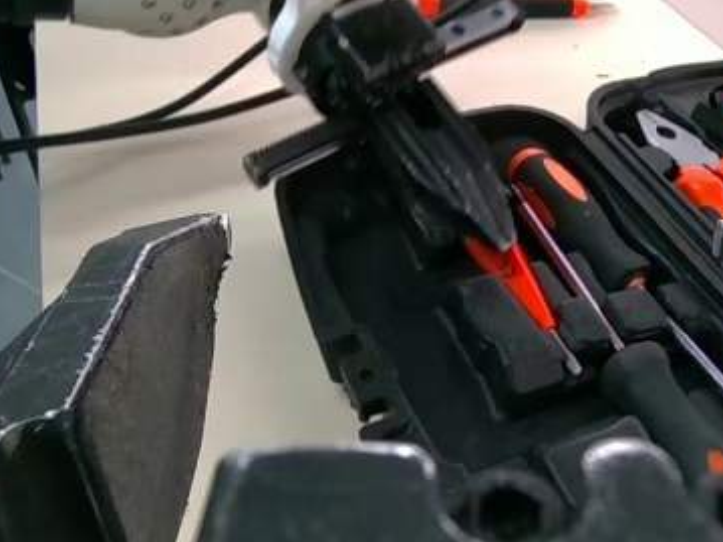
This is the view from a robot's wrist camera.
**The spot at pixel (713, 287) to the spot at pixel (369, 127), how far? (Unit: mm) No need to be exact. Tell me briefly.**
Close to 141 millimetres.

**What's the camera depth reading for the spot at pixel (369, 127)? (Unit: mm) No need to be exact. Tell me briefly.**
Around 307 millimetres.

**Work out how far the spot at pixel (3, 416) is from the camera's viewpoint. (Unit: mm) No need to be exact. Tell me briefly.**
61 millimetres.

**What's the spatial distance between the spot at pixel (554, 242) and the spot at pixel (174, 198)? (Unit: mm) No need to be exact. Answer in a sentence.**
I get 168 millimetres.

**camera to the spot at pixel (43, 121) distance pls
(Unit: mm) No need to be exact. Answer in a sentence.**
I'd estimate 402 millimetres.

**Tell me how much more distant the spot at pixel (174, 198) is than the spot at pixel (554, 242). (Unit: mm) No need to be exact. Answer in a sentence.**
I'd say 52 millimetres.

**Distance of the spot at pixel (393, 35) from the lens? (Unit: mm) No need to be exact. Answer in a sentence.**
It's 279 millimetres away.

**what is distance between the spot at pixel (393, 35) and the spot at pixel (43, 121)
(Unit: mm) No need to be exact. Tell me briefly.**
209 millimetres

